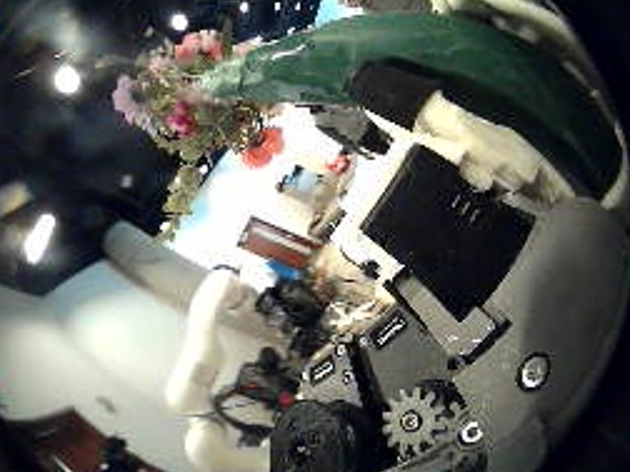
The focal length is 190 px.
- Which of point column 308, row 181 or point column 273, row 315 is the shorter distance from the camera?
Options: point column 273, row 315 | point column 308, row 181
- point column 273, row 315
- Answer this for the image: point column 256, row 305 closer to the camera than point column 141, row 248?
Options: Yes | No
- Yes
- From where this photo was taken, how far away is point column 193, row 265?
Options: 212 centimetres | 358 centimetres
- 212 centimetres
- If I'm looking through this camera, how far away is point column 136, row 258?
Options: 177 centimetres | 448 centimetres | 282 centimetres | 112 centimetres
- 177 centimetres
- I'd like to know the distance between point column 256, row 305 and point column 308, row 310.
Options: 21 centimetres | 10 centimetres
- 10 centimetres
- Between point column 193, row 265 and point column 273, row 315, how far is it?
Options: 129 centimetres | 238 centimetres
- 238 centimetres
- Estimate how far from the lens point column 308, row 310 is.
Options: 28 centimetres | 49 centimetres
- 28 centimetres
